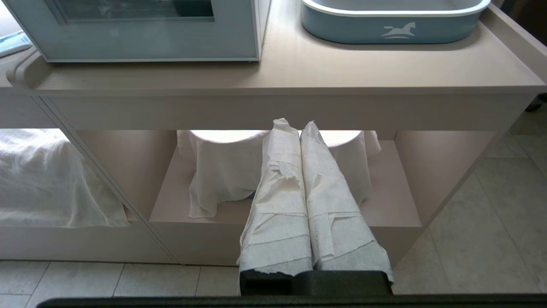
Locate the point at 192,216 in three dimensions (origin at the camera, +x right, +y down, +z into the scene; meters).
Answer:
(-0.252, 0.189, 0.850)

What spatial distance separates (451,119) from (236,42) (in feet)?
1.294

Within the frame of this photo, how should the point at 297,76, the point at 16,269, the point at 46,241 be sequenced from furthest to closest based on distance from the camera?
the point at 16,269
the point at 46,241
the point at 297,76

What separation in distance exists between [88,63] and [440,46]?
2.106 feet

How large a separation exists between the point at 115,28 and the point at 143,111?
13.5cm

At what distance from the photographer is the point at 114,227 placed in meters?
0.887

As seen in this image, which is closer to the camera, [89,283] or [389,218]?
[389,218]

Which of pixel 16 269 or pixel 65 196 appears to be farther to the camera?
pixel 16 269

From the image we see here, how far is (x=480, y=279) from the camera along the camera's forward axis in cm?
108.9

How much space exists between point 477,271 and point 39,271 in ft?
5.930

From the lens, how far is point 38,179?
2.704 feet

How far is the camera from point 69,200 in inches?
33.13

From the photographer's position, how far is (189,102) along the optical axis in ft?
1.545

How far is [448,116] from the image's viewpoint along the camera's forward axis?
483 millimetres

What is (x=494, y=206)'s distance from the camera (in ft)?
4.176

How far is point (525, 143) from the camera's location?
1480mm

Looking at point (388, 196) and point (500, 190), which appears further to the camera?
point (500, 190)

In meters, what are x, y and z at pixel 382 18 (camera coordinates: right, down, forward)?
(0.187, -0.236, 0.478)

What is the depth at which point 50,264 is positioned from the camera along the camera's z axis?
117.1 cm

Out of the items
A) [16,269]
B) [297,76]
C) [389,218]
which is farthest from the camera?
[16,269]

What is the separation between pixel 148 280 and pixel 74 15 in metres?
1.026

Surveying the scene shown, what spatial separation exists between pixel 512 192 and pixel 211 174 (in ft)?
4.677

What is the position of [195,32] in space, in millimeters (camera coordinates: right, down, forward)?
(-125, -192, 436)
